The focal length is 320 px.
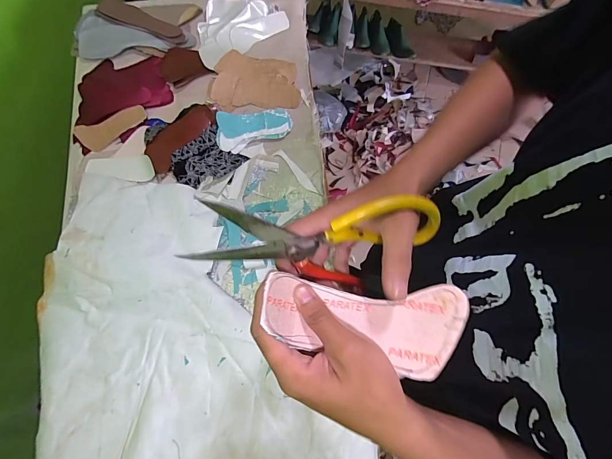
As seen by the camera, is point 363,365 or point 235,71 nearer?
point 363,365

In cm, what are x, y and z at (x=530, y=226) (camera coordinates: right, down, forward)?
(16.5, -0.2, 23.9)

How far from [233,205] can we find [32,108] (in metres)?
0.889

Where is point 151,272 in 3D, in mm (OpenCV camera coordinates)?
(-317, 89, 665)

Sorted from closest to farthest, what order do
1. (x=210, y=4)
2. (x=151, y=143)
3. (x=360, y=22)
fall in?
(x=151, y=143), (x=210, y=4), (x=360, y=22)

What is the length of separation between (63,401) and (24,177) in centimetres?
90.0

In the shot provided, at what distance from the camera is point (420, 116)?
5.361 ft

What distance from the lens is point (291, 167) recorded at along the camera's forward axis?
2.529ft

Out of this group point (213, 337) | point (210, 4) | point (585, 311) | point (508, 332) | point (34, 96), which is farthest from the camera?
point (34, 96)

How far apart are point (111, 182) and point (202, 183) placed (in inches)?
8.20

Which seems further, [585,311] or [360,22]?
[360,22]

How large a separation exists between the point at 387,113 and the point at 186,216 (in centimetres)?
128.4

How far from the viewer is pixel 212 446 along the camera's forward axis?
0.598 m

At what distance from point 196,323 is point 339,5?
155.5 cm

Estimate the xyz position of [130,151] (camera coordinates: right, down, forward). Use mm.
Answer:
(-413, -184, 764)

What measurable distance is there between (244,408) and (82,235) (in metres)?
0.492

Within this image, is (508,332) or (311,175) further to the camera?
(311,175)

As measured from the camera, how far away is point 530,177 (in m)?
0.244

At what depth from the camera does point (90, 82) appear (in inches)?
31.73

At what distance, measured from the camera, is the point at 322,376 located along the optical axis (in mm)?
226

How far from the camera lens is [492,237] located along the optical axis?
283 millimetres

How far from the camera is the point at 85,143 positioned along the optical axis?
772 mm

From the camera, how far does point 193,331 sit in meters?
0.656
